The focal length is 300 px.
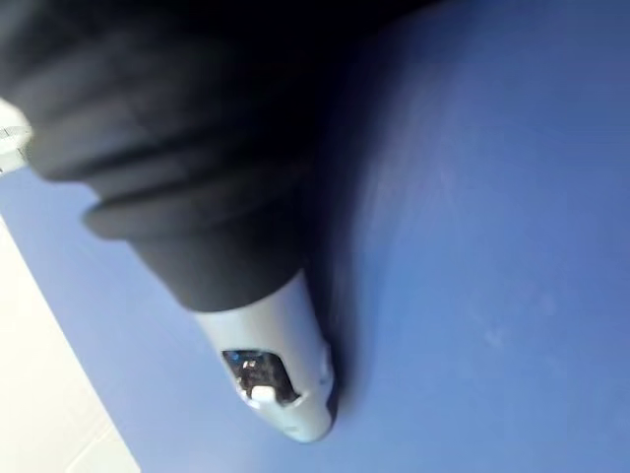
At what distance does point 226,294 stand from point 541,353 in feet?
0.287

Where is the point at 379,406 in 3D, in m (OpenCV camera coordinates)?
(0.027, 0.059, 0.111)

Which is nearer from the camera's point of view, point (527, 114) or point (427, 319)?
point (527, 114)

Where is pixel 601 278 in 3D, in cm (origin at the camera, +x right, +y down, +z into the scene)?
(7.3, 0.7, 7.2)

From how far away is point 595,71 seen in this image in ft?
0.201

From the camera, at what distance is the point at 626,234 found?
0.067m

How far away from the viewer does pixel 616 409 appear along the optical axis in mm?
79

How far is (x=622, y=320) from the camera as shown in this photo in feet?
0.239

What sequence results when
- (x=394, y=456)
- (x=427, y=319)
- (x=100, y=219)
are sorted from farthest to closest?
(x=394, y=456), (x=427, y=319), (x=100, y=219)

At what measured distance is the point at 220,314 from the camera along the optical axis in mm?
72

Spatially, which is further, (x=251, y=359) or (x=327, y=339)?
(x=327, y=339)

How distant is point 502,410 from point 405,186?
7.6 centimetres

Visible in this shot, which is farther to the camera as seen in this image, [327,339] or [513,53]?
[327,339]

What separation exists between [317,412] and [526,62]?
107 millimetres

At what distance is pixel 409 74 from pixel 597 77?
39 millimetres

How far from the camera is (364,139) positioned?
84mm

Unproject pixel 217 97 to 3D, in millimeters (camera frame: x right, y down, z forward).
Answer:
(-15, -26, 51)

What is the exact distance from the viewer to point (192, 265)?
6.5cm

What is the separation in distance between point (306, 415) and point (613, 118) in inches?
4.20

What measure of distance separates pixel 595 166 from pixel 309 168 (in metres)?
0.070

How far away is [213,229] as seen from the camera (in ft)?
0.197

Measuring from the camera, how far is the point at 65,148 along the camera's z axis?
53mm

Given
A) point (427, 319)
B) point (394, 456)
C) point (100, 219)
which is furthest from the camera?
point (394, 456)
